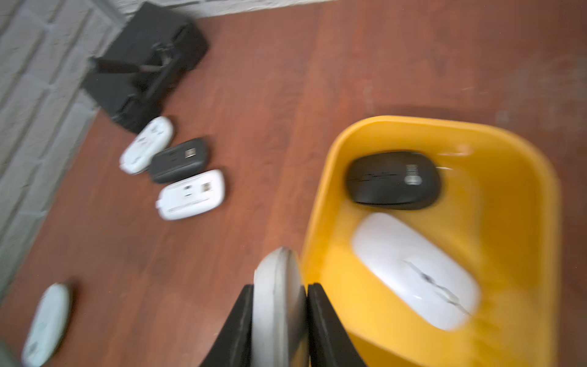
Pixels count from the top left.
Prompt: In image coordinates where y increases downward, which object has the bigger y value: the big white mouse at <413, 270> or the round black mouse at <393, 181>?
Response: The big white mouse

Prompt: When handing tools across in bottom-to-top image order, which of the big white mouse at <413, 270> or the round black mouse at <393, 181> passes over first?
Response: The big white mouse

